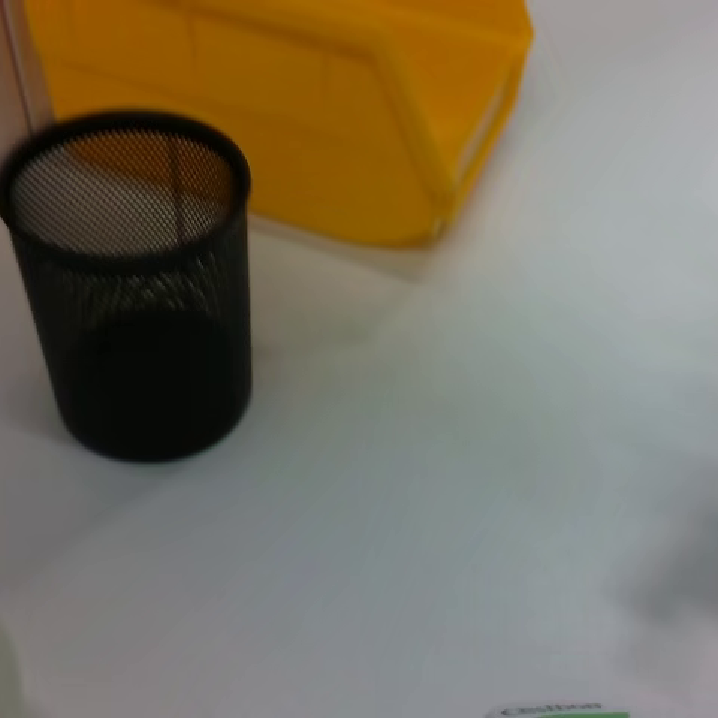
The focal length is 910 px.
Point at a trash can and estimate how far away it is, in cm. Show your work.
Position in the image: (121, 205)
Opposite edges: (122, 112), (125, 458)
Apparent size = √((125 - 122)² + (458 - 112)²) = 346 px
Actual size ≈ 13.0 cm
Distance from the camera = focal length × actual size / apparent size = 910 × 13.0 / 346 = 34.2 cm
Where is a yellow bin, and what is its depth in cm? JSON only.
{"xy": [365, 108], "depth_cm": 38.0}
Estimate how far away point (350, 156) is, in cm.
40.3
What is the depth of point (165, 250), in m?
0.281
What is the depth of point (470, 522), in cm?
34.6
